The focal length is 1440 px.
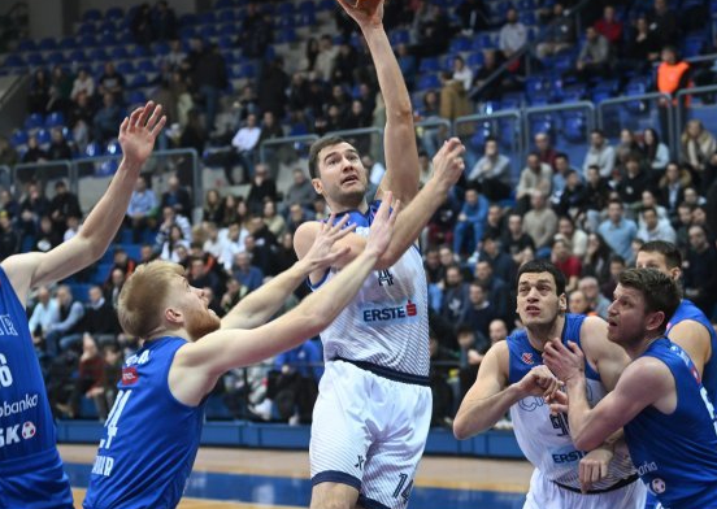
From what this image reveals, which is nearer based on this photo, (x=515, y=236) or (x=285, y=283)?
(x=285, y=283)

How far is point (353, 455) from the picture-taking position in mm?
5971

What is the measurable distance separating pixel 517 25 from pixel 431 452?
28.2 feet

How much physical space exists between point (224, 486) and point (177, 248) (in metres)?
5.00

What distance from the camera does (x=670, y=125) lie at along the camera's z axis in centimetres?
1600

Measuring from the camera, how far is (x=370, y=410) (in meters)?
6.10

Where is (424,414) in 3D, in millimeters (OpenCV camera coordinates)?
(284, 695, 6263)

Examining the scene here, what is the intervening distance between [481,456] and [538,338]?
9.49 meters

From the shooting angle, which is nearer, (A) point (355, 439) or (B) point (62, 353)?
(A) point (355, 439)

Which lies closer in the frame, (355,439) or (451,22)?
(355,439)

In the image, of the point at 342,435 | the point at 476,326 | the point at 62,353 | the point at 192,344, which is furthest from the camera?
the point at 62,353

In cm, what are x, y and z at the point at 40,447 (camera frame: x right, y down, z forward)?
(-128, 78, 581)

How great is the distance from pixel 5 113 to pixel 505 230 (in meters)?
14.9

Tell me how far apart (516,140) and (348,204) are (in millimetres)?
11097

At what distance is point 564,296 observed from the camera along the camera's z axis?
6256 mm

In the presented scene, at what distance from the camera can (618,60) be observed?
65.4 ft

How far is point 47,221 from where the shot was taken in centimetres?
2060

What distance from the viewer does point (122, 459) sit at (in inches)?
194

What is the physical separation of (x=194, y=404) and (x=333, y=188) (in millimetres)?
1651

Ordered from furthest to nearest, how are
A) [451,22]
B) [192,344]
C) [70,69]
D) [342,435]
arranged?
[70,69], [451,22], [342,435], [192,344]

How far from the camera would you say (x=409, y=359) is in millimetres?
6230

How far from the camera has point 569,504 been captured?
6.18m

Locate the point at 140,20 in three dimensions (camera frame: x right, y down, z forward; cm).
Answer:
(-431, -464, 2838)
